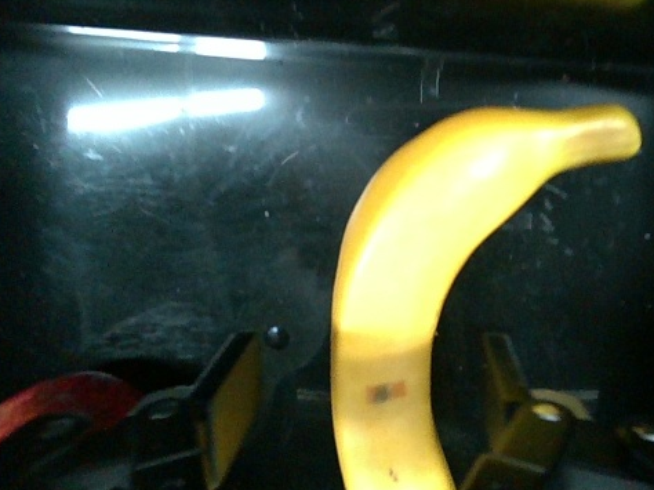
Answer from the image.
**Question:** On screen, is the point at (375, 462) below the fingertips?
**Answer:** yes

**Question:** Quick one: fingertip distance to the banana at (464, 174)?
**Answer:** 6.9 cm

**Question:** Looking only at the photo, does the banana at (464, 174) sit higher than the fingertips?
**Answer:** yes

